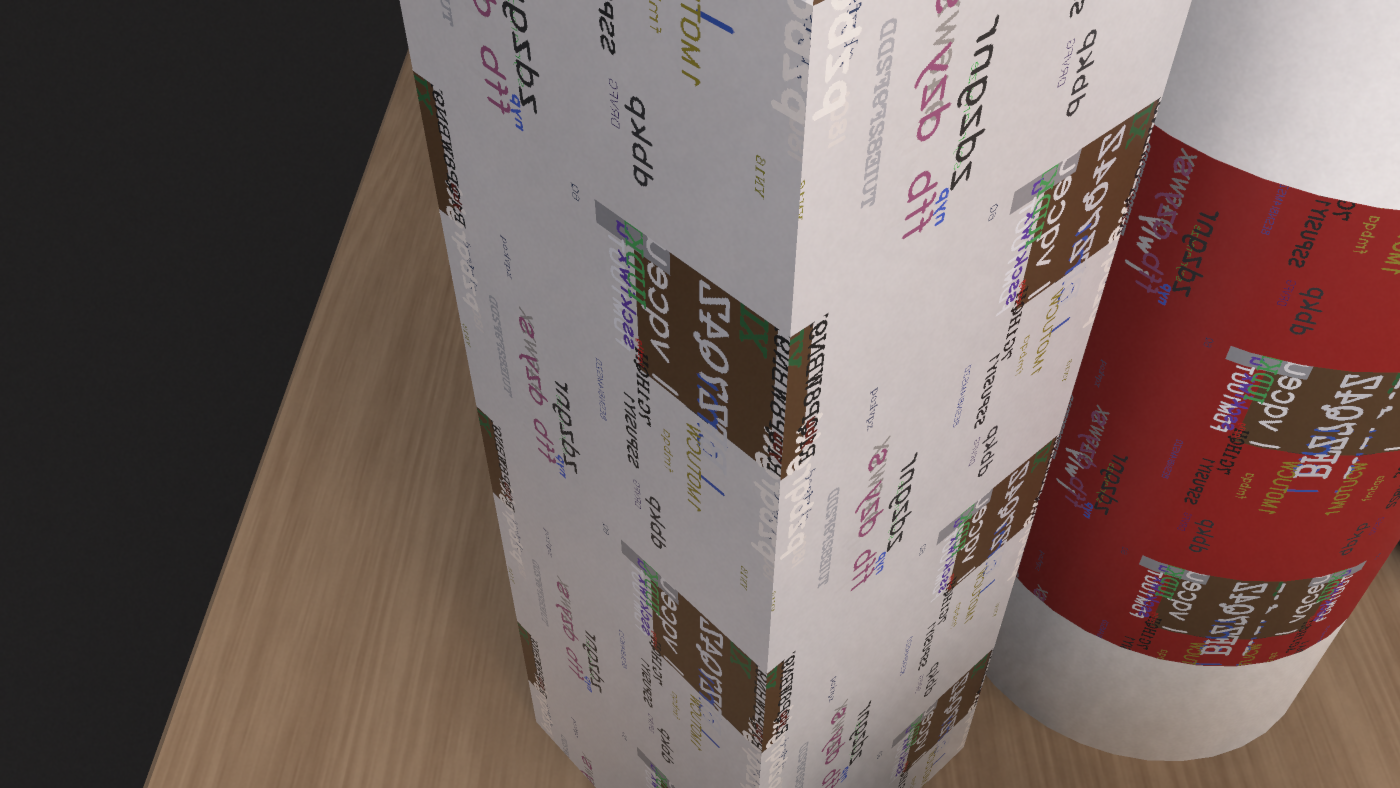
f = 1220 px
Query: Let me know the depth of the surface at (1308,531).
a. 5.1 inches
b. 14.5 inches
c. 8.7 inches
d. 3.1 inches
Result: c.
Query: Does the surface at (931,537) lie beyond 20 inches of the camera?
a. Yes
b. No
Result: b.
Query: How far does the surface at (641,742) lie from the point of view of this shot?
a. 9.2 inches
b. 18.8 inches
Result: a.
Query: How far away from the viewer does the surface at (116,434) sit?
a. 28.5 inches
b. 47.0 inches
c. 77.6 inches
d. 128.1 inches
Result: b.
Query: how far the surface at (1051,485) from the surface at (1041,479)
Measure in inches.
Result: 1.3 inches
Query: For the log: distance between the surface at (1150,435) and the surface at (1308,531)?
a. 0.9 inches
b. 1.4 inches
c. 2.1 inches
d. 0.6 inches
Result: b.
